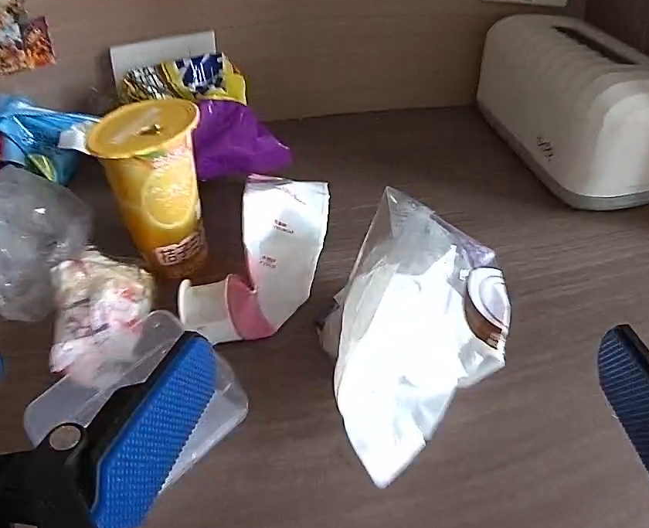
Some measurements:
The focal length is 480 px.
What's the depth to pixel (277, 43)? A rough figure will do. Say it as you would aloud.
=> Three hundred thirty-seven millimetres.
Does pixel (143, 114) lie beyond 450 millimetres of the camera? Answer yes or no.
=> No.
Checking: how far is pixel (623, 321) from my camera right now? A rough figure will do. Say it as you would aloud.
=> Two hundred eleven millimetres.
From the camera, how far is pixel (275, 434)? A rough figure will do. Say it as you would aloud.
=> One hundred eighty-five millimetres.
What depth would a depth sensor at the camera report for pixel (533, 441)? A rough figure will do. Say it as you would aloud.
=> One hundred seventy-two millimetres.
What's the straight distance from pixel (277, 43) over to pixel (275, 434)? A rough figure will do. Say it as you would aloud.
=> Two hundred eighty-one millimetres.
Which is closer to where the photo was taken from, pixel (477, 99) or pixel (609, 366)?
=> Pixel (609, 366).
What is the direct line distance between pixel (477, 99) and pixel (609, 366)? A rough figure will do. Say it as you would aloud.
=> Three hundred forty-seven millimetres.
